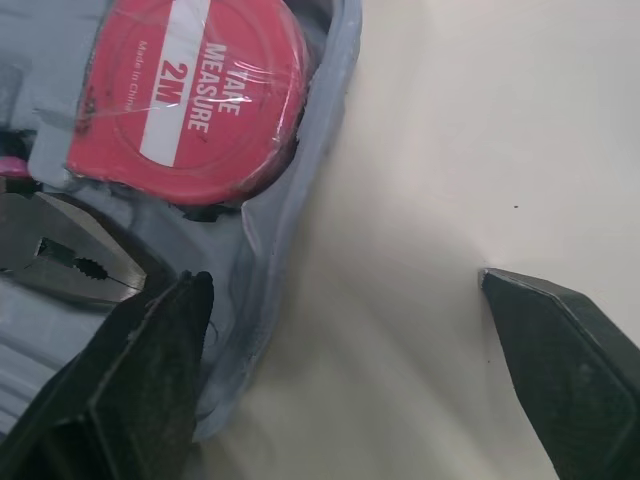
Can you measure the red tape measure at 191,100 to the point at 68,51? about 4.1 centimeters
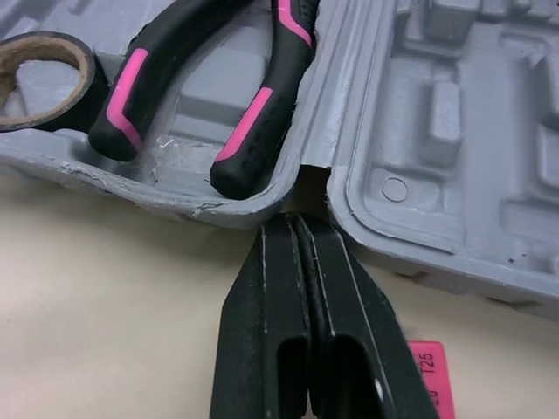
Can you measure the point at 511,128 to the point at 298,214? about 8.3 centimeters
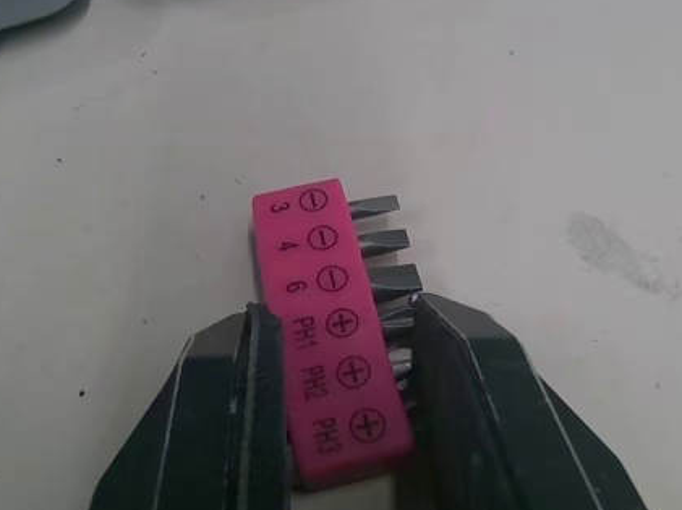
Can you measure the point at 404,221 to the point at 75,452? about 7.1 centimeters
